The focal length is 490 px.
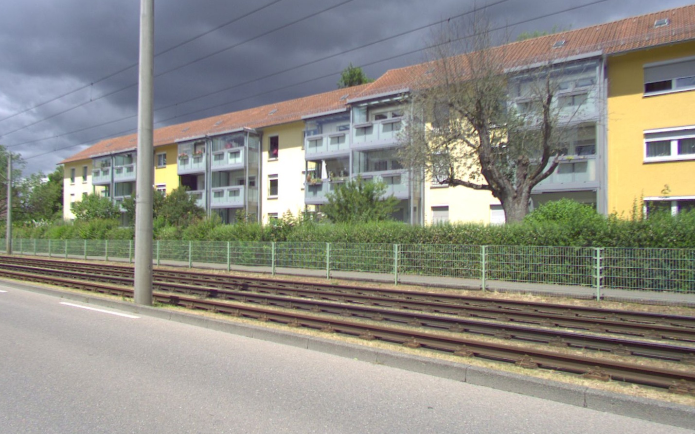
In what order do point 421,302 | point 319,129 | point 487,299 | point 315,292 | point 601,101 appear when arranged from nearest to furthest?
point 421,302
point 487,299
point 315,292
point 601,101
point 319,129

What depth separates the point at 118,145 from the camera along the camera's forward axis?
1861 inches

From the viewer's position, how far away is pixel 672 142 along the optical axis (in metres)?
20.2

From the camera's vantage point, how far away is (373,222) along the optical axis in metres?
17.9

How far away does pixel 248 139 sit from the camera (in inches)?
1294

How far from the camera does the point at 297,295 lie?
12.2 meters

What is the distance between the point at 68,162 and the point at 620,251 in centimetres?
5047

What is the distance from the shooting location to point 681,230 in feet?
40.1

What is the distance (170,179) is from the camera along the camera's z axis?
3942 cm

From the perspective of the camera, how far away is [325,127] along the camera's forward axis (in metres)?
31.0

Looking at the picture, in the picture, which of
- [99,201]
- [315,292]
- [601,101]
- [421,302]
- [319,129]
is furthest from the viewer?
[99,201]

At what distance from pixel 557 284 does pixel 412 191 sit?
1114cm

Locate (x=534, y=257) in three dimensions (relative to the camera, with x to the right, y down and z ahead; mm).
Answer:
(5150, 1107, 14044)

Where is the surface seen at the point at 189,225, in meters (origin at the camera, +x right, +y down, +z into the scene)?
(-8.12, 0.42, 24.20)

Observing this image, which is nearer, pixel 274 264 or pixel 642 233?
pixel 642 233

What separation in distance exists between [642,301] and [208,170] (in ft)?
96.2

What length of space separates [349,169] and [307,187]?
3101mm

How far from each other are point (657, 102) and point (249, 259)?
17.6 metres

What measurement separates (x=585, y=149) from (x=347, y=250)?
1171 cm

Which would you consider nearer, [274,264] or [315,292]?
[315,292]

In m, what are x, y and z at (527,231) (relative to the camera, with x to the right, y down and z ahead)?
(5.07, 0.40, 14.34)

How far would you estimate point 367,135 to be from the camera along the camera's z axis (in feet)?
83.5
